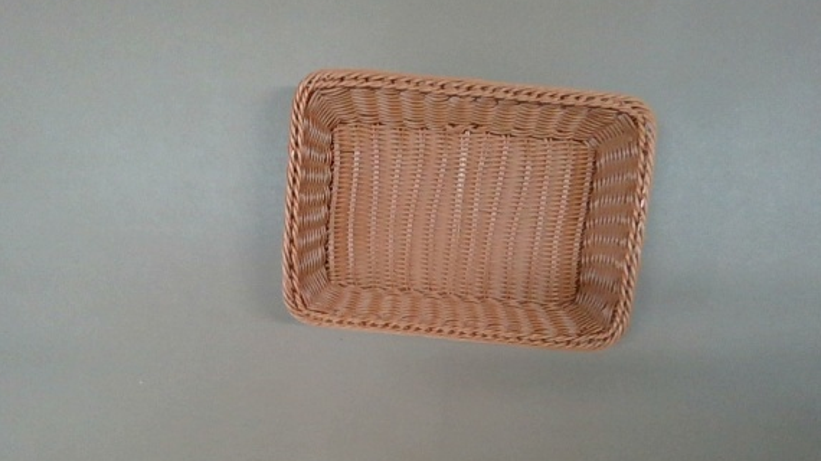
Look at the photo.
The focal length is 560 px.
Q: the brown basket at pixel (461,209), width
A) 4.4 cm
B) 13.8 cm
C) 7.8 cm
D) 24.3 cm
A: D) 24.3 cm
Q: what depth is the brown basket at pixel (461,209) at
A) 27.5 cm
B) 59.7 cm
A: B) 59.7 cm
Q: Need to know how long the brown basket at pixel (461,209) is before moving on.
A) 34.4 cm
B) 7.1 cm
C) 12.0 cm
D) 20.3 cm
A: A) 34.4 cm
